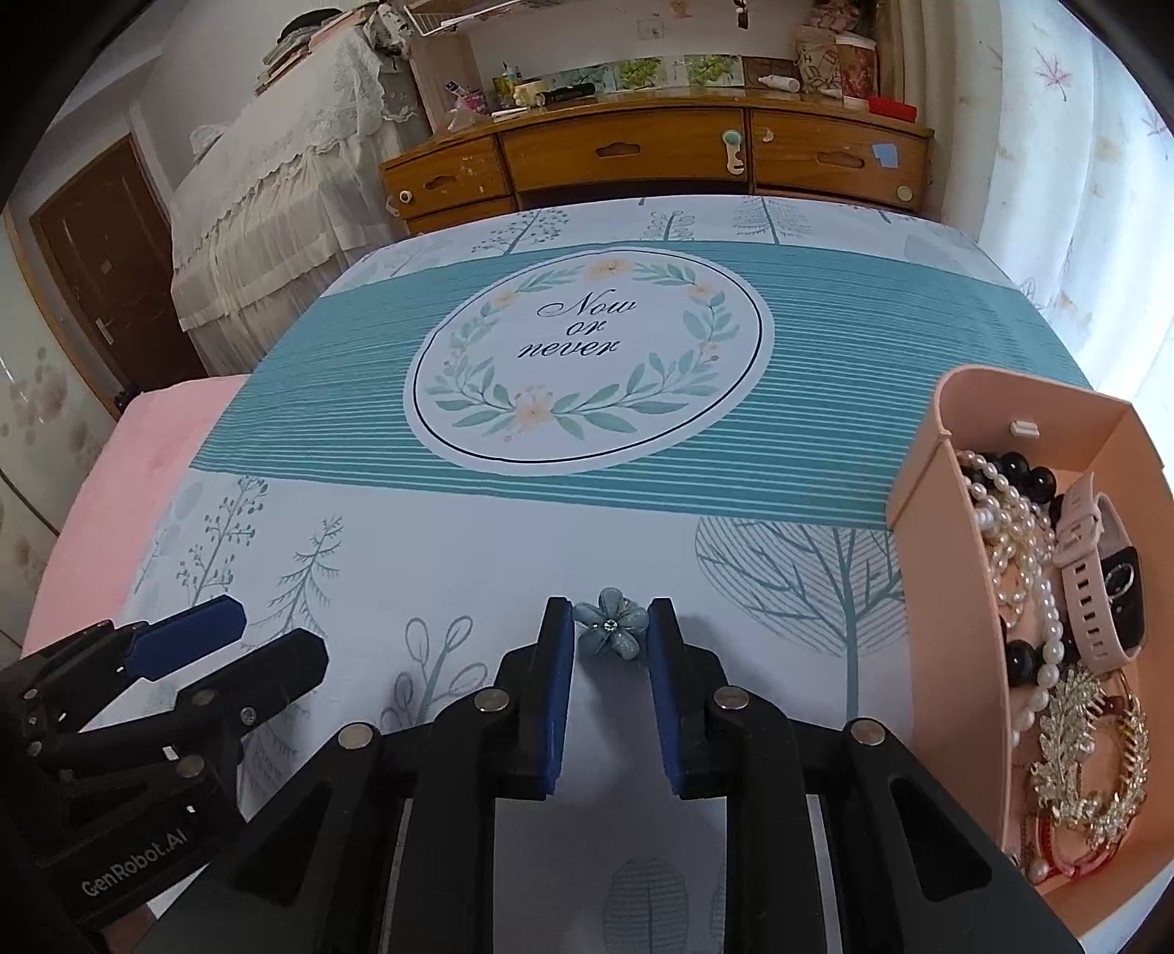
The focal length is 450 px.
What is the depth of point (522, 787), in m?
0.07
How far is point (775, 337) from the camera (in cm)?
20.1
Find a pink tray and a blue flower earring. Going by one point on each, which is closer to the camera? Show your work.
Pink tray: at (960, 591), depth ≈ 8.5 cm
Blue flower earring: at (617, 624), depth ≈ 12.5 cm
Depths: 8.5 < 12.5
Closer: pink tray
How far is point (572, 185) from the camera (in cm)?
75.3
